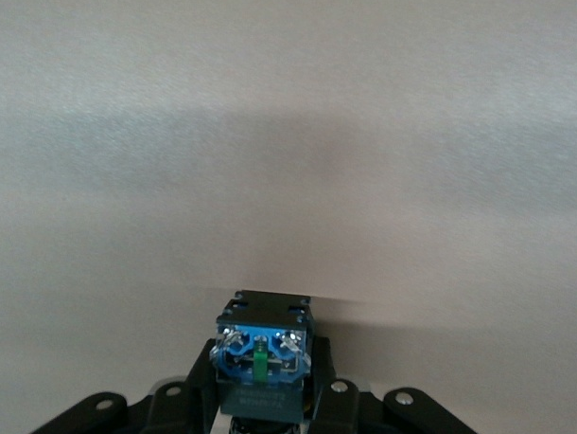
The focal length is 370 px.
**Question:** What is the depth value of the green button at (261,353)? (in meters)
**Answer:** It's roughly 0.127 m from the lens.

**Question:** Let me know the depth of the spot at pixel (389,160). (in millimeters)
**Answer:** Around 136 mm.

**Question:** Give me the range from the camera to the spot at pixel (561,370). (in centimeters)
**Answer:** Somewhere near 14.3 cm.

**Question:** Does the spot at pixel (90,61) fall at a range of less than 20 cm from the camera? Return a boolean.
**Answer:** true

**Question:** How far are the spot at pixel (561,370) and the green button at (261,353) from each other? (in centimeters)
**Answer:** Around 12.0 cm, point to point.

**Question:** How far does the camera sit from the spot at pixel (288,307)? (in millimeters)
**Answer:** That's 141 mm.

